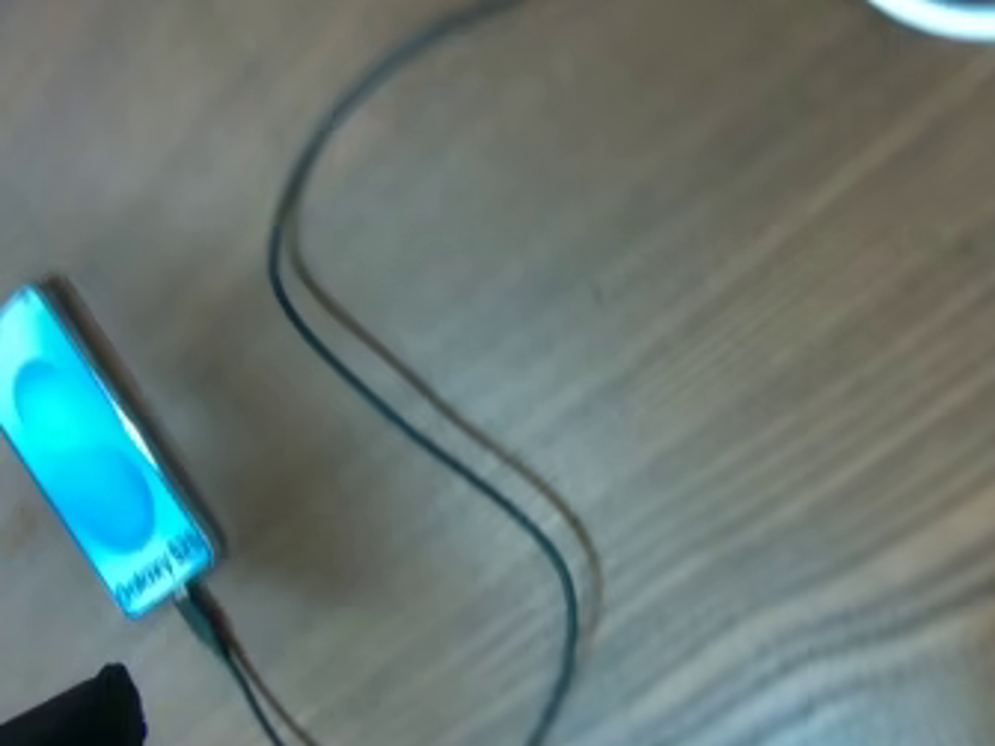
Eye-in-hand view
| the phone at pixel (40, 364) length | 14.4 cm |
